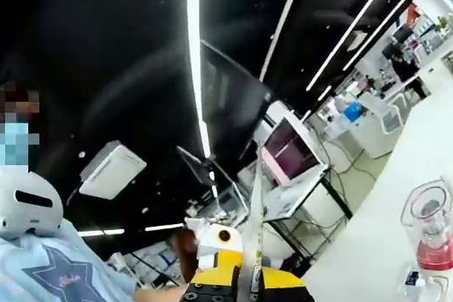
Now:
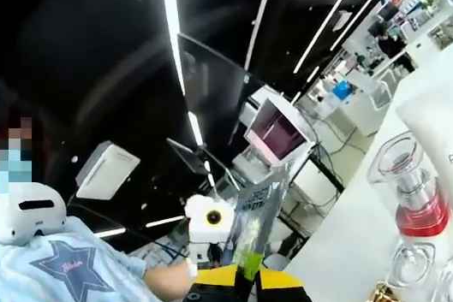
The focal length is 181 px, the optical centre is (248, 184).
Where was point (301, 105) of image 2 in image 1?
[311, 123]
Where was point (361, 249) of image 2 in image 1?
[370, 275]
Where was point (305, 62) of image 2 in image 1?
[318, 81]
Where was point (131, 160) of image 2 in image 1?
[138, 163]
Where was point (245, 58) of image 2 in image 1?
[260, 72]
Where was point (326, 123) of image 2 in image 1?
[335, 144]
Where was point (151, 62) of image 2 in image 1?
[167, 67]
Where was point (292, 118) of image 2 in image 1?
[306, 139]
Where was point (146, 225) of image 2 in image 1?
[146, 229]
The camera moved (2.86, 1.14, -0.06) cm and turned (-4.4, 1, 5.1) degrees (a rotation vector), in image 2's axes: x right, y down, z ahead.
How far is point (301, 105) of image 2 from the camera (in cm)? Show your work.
In image 1: (311, 123)
Lens distortion: too large to triangulate
Depth ~ 426.5 cm
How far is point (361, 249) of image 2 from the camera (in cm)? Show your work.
In image 1: (370, 275)
Lens distortion: too large to triangulate
Depth ~ 24.0 cm
